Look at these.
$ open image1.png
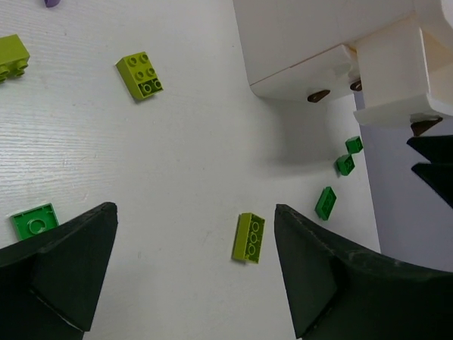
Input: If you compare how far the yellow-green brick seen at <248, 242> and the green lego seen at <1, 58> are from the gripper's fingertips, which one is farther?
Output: the yellow-green brick
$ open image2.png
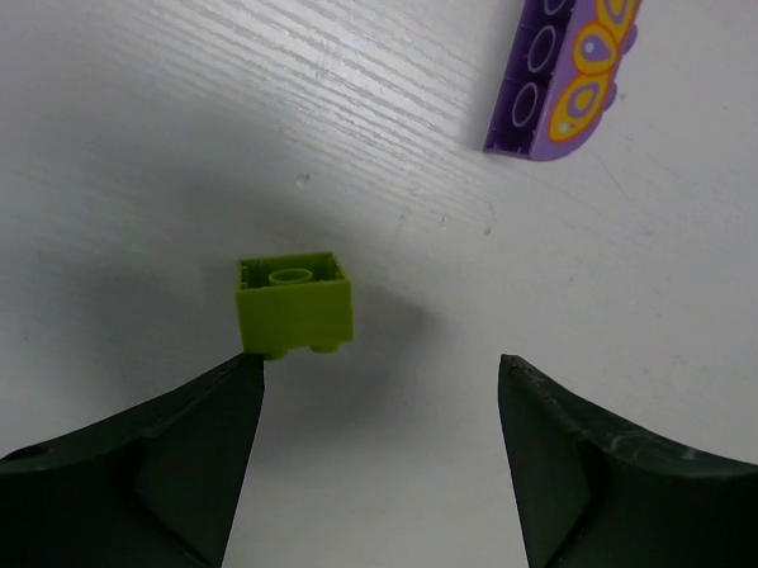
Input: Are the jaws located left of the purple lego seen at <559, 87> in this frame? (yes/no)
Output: yes
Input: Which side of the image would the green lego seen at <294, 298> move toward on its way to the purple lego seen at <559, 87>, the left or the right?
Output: right
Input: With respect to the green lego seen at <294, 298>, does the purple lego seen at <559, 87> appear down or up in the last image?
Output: up
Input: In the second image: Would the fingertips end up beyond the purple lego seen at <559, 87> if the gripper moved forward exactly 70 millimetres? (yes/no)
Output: yes
